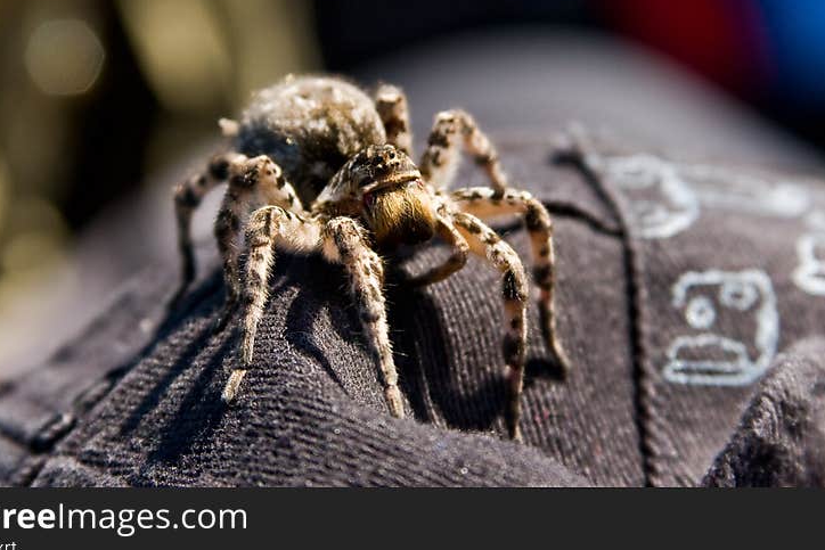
- What's the depth to the spider seen at (362,212)?
[1] 16 cm
[2] 9 cm
- [1] 16 cm
- What's the camera depth reading for the spot at (598,317)?
[1] 16 cm
[2] 32 cm
- [1] 16 cm
- How far does the spot at (691,288) lie from the point of view of this shot?
[1] 16 cm
[2] 30 cm
- [1] 16 cm
- is the spot at (613,229) closer than 27 cm to the camera
[1] No
[2] Yes
- [2] Yes
- Estimate the camera's range to the spot at (415,284).
[1] 15 cm
[2] 10 cm
- [1] 15 cm
